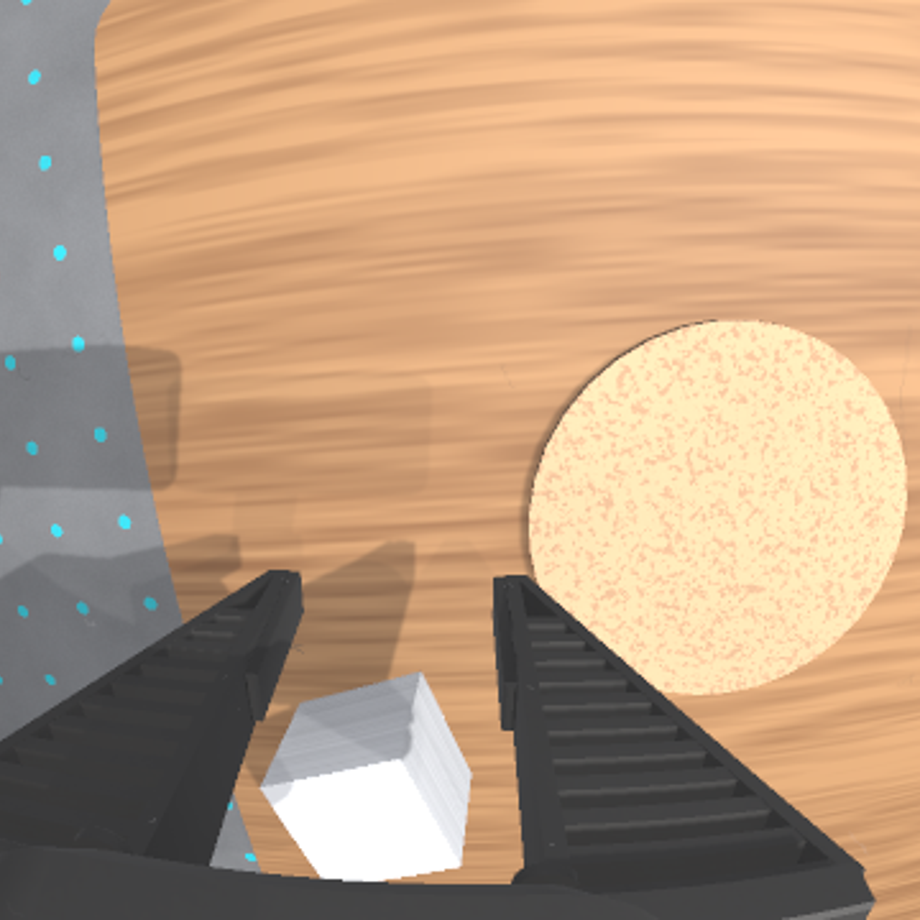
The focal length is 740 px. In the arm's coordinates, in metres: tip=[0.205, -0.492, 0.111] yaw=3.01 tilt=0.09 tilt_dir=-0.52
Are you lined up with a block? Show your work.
Block: at (371, 783)
Spot straight below the gripper: (429, 504)
Offset right in the image: about -0.008 m
Offset up in the image: about -0.055 m
Image right, in the arm's axes = (cos(yaw), sin(yaw)) = (cos(3.01), sin(3.01)) = (-0.991, 0.131)
Image up, in the arm's axes = (-sin(yaw), cos(yaw)) = (-0.131, -0.991)
Move = offset right * image right + offset up * image up = -0.008 * (-0.991, 0.131) + (-0.055) * (-0.131, -0.991) = (0.015, 0.053) m
Target = tip + move = (0.205, -0.492) + (0.015, 0.053) = (0.220, -0.439) m
Length of the move = sqrt(0.015^2 + 0.053^2) = 0.055 m
Lined up (within 0.02 m)? 0.055 >= 0.02, so no
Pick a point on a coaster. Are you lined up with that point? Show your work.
Coaster: at (719, 504)
Spot straight below the gripper: (429, 504)
Offset right in the image: about 0.068 m
Offset up in the image: about 0.004 m
Image right, in the arm's axes = (cos(yaw), sin(yaw)) = (cos(3.01), sin(3.01)) = (-0.991, 0.131)
Image up, in the arm's axes = (-sin(yaw), cos(yaw)) = (-0.131, -0.991)
Move = offset right * image right + offset up * image up = 0.068 * (-0.991, 0.131) + 0.004 * (-0.131, -0.991) = (-0.068, 0.005) m
Target = tip + move = (0.205, -0.492) + (-0.068, 0.005) = (0.137, -0.487) m
Length of the move = sqrt((-0.068)^2 + 0.005^2) = 0.068 m
Lined up (within 0.02 m)? 0.068 >= 0.02, so no
